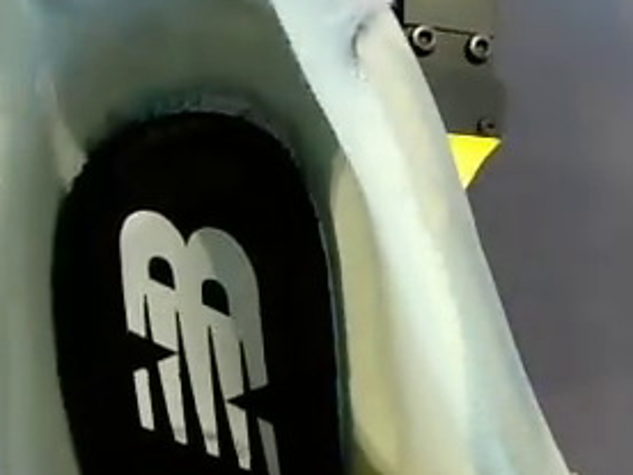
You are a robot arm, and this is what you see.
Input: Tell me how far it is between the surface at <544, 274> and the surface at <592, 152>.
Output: roughly 54 mm
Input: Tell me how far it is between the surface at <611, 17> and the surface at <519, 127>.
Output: roughly 92 mm
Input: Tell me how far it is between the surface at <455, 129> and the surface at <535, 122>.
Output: roughly 89 mm
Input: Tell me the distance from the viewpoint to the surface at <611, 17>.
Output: roughly 176 mm
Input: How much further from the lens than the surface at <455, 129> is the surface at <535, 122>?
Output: roughly 70 mm
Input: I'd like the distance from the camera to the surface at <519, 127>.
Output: roughly 155 mm
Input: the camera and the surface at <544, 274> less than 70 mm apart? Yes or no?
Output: no
